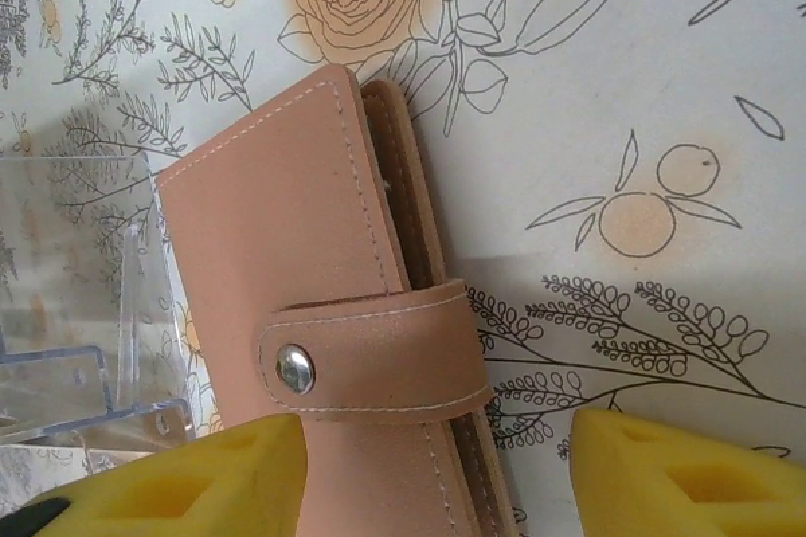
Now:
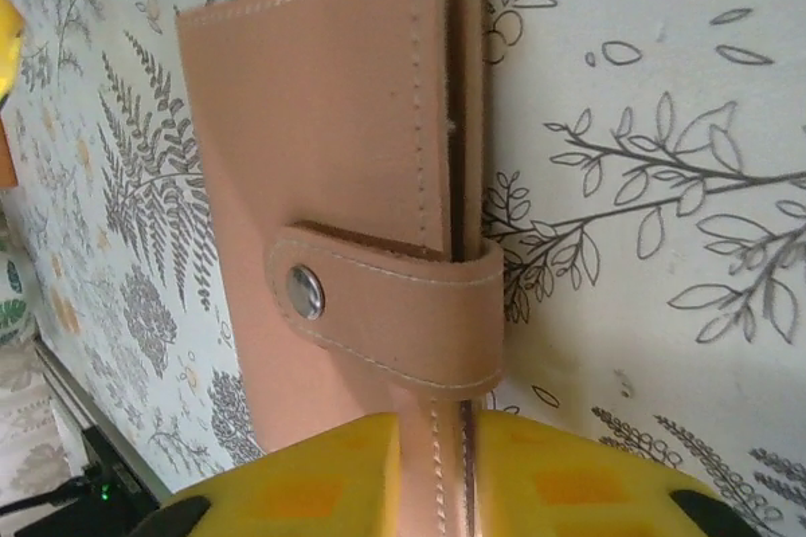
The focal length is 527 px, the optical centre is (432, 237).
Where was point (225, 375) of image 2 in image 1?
out of view
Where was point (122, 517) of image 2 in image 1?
out of view
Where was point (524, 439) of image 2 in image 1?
on the gripper
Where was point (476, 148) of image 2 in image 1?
moved
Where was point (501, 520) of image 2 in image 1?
on the gripper
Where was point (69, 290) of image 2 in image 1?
out of view
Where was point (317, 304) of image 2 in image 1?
moved
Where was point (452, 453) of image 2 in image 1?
moved
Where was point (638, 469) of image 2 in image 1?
on the gripper
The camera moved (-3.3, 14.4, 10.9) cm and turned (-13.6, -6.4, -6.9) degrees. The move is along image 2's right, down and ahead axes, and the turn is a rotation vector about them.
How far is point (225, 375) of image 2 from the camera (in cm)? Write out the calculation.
Match in image 1: out of view, so can't triangulate
Estimated depth ~ 19.1 cm
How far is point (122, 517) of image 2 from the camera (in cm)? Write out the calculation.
Match in image 1: out of view, so can't triangulate
Estimated depth ~ 35.2 cm
